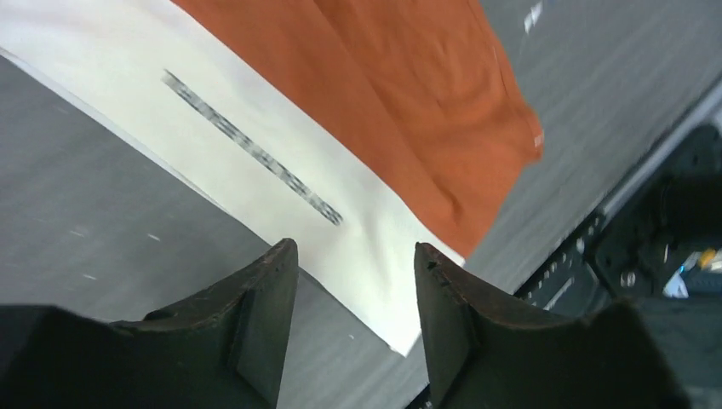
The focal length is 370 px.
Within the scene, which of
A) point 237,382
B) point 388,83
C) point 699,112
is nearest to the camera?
point 237,382

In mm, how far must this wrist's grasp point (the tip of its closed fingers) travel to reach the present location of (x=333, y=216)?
77

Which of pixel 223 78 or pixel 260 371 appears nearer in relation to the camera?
pixel 260 371

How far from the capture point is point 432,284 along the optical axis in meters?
0.115

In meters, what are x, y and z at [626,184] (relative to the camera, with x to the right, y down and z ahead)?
(0.223, -0.019, 0.306)

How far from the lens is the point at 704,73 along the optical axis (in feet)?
1.162

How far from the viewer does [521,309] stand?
0.079 meters

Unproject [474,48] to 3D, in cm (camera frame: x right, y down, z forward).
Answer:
(8.3, -11.5, 26.6)

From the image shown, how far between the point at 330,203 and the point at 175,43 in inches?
4.89

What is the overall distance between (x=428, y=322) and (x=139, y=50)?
7.94 inches

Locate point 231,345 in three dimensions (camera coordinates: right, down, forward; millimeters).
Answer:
(-27, 29, 78)

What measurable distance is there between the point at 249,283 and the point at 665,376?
0.289 ft

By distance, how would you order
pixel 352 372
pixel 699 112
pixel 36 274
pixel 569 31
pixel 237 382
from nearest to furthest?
pixel 237 382
pixel 36 274
pixel 352 372
pixel 569 31
pixel 699 112

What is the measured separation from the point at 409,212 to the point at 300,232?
73 millimetres

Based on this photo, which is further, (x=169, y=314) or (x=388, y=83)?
(x=388, y=83)

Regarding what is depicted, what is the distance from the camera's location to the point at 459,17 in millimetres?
265

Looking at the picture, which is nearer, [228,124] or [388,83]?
[228,124]

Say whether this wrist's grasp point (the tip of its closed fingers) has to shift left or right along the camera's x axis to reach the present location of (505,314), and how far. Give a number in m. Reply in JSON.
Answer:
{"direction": "right", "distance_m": 0.032}

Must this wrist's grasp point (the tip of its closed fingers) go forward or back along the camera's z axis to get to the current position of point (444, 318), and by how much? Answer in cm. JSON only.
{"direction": "back", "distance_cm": 4.8}

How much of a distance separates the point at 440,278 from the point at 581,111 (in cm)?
26.8

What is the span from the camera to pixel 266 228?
211mm

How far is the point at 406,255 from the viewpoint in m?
0.237

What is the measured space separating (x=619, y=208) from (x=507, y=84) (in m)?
0.141

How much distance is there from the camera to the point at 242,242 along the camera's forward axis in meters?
0.206

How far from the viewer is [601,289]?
28.8 cm

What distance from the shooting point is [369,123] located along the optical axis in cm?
23.2

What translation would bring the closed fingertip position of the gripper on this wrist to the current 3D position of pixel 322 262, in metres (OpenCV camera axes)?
(-0.020, 0.015, 0.070)
